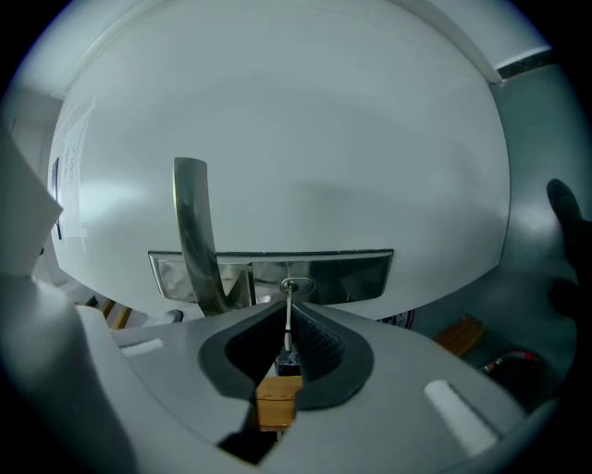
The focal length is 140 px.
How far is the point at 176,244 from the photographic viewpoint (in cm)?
14.0

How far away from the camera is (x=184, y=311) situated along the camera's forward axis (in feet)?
0.530

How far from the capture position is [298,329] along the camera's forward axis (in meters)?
0.090

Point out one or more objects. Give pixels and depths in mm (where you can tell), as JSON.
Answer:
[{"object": "round keyhole", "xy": [293, 285], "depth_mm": 155}, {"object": "thin metal key", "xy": [289, 315]}, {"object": "lever handle", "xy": [193, 231], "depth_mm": 77}, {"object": "wooden tag", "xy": [277, 398]}, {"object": "steel lock plate", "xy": [351, 275], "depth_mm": 163}]

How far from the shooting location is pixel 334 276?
0.524 ft

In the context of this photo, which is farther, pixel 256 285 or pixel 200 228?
pixel 256 285

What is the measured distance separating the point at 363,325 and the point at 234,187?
0.156m

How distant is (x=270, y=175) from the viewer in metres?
0.133

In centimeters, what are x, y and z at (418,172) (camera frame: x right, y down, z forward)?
(16.7, -8.5, 14.4)

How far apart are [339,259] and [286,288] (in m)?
0.070

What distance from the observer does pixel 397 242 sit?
16.7cm

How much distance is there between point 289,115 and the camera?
118 millimetres

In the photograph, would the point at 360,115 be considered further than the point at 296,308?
Yes

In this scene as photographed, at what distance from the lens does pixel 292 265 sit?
150 mm

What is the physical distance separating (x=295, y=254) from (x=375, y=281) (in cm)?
11.8

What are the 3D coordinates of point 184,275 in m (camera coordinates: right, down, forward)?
(-0.139, 0.051, 0.144)

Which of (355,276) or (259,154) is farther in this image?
(355,276)

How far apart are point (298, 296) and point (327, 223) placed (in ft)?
0.306
